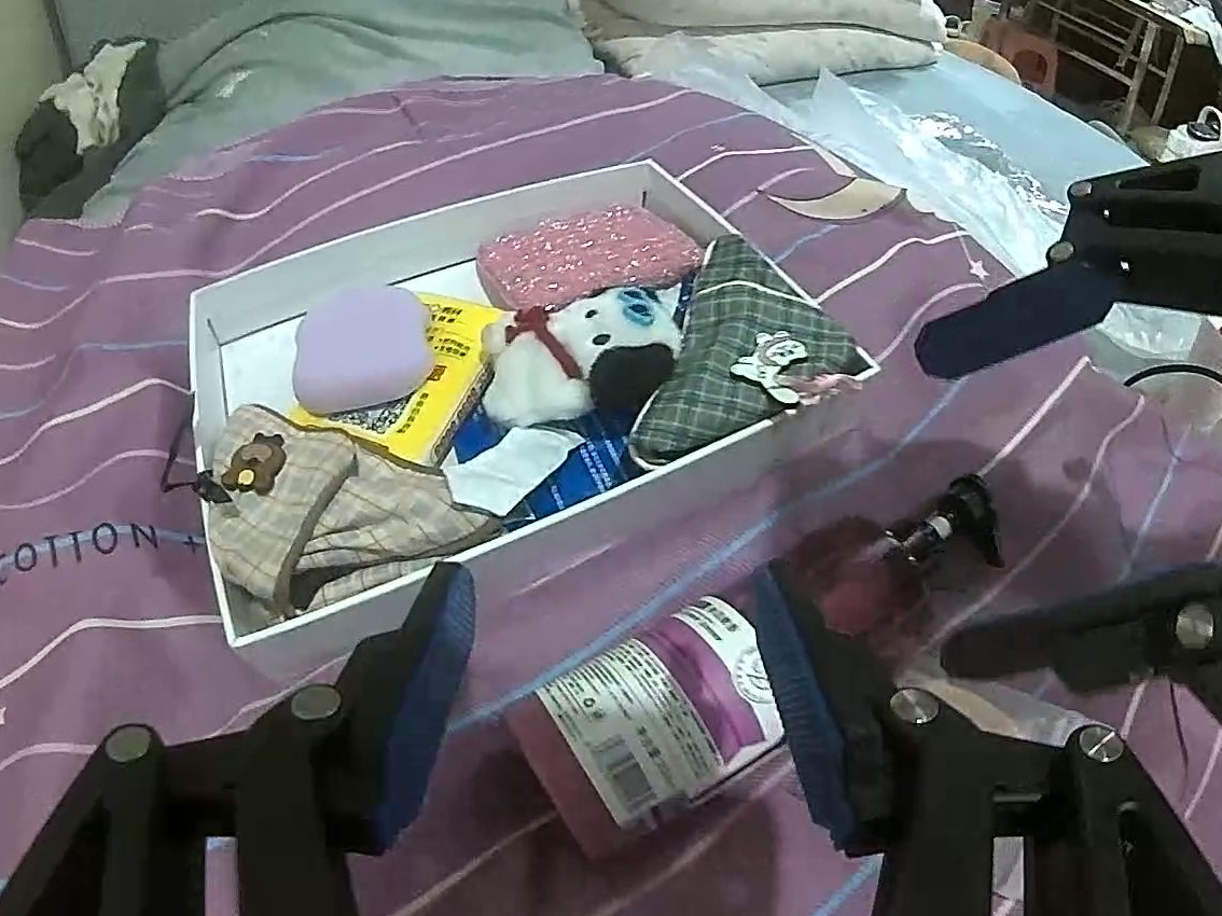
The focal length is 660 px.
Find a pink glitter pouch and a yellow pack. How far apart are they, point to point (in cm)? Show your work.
Pink glitter pouch: at (587, 251), depth: about 32.1 cm
Yellow pack: at (447, 391), depth: about 26.3 cm
Difference across the image: about 8.9 cm
Depth difference = 32.1 - 26.3 = 5.8 cm
Distance = sqrt(difference across the image^2 + depth difference^2) = sqrt(8.9^2 + 5.8^2) = 10.6 cm
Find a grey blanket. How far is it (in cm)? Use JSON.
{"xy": [361, 14], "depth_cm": 63.1}
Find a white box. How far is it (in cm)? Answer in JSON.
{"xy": [426, 230], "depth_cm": 32.2}
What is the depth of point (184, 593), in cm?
19.8
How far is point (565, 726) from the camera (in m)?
0.157
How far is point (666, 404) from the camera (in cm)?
23.0
